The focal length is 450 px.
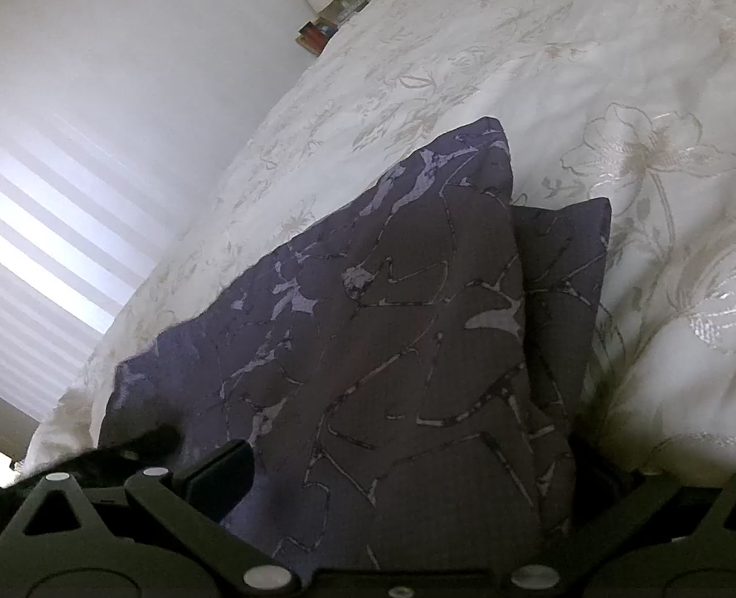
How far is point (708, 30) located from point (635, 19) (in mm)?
65

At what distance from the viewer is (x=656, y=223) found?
13.7 centimetres

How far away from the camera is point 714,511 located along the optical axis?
5.8 centimetres

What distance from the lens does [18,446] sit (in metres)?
1.60

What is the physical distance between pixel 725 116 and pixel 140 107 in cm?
182.1

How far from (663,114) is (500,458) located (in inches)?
6.71

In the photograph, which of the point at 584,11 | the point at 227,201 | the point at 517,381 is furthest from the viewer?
the point at 227,201

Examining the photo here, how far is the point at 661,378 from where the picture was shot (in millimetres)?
107

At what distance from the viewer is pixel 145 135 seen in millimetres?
1518

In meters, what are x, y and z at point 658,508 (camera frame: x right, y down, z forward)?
(0.054, 0.038, 0.066)

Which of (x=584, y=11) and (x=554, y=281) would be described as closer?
(x=554, y=281)

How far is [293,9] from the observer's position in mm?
1658

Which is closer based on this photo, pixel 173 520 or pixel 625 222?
pixel 173 520

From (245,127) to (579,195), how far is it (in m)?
1.76

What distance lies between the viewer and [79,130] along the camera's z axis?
1.38m

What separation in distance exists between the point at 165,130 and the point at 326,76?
1.00 metres

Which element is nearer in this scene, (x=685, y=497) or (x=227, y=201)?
(x=685, y=497)

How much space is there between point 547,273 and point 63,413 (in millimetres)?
856

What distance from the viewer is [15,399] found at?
156.3 cm

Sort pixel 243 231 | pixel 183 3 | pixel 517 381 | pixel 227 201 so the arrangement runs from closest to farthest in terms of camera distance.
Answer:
pixel 517 381
pixel 243 231
pixel 227 201
pixel 183 3

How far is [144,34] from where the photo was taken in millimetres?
1424

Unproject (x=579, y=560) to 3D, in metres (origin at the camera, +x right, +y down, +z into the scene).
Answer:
(0.031, 0.039, 0.055)

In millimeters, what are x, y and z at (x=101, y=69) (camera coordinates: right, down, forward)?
(-1029, -903, 1371)
